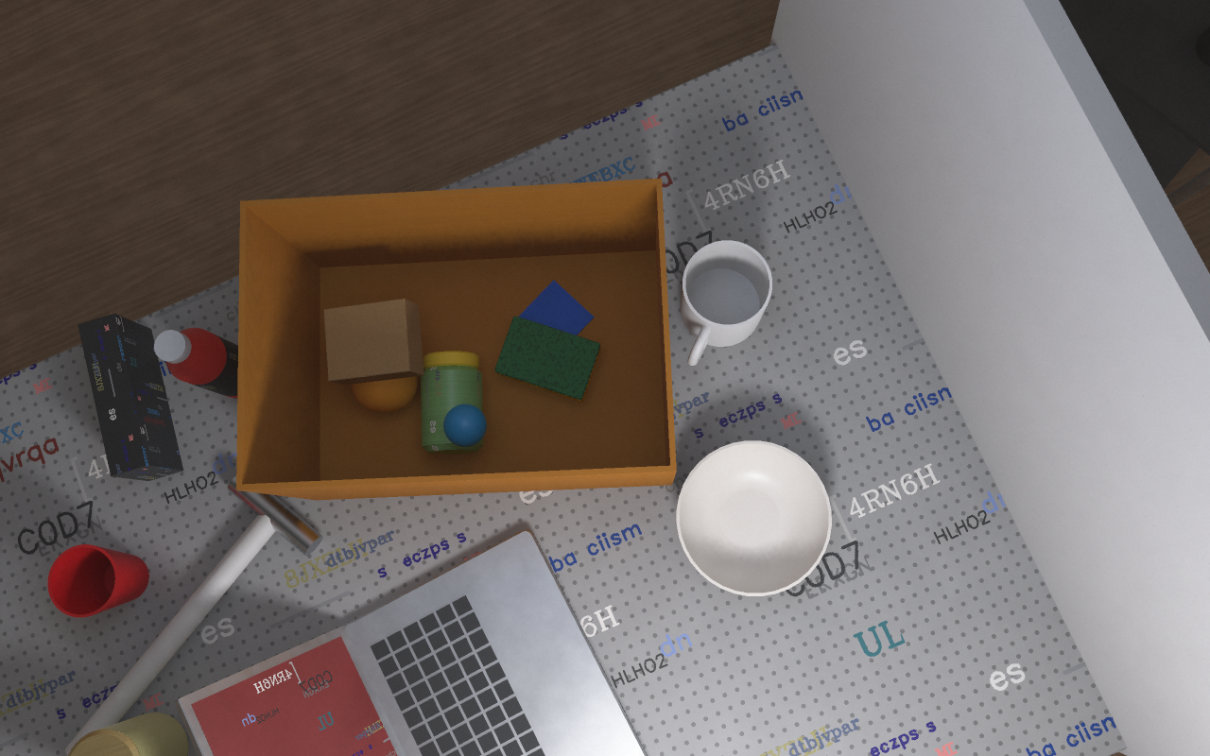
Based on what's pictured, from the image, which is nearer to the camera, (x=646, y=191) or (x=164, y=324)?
(x=646, y=191)

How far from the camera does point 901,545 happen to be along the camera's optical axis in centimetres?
110.1

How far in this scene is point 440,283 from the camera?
116.4 centimetres

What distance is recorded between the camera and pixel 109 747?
998 millimetres

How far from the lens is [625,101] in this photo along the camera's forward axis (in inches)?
73.84

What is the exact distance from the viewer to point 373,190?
73.67 inches

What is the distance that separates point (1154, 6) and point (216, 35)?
1548 mm

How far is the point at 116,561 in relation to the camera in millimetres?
1055

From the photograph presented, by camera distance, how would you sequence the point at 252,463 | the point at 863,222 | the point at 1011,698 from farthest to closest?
the point at 863,222
the point at 1011,698
the point at 252,463

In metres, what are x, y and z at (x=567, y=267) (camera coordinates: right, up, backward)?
(-0.041, 0.120, -1.160)

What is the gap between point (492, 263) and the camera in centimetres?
116.4

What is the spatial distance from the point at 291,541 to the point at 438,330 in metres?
0.27

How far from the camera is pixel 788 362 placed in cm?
113.6

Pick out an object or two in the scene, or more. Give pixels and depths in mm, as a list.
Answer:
- box (373, 342): 1041 mm
- ball (465, 425): 1035 mm

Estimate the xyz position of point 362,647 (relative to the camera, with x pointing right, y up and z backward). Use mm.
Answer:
(-250, -279, -1098)

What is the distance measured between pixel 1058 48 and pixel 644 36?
4.295ft

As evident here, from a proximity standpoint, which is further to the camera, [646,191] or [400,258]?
[400,258]

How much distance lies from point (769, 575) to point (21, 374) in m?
0.84
